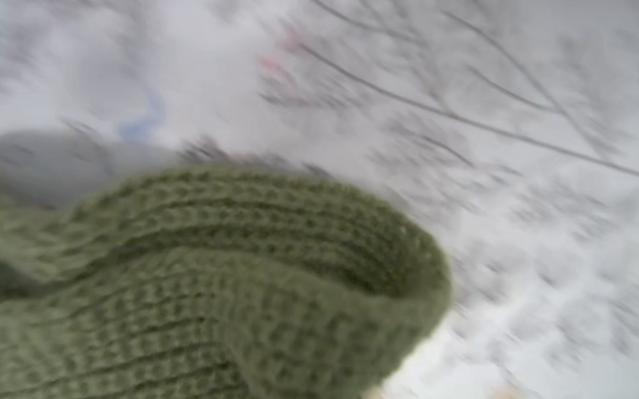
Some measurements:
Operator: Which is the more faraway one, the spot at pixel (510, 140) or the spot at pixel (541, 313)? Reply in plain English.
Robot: I think the spot at pixel (541, 313).
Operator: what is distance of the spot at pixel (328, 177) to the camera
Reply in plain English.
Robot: Close to 8.6 centimeters.
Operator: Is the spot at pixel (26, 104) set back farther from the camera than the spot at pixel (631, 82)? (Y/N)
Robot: N
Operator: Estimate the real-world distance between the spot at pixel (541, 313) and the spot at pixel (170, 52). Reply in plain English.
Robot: Straight line: 14.8 centimeters.
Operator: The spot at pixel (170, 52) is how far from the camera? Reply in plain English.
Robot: Its depth is about 7.0 centimeters.
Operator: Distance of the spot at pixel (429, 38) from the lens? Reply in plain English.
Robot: About 8.1 centimeters.
